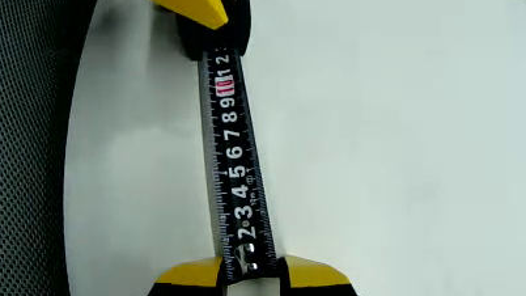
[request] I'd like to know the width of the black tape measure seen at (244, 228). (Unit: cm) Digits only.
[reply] 2.3
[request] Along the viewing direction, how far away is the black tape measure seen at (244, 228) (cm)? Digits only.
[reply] 12.2
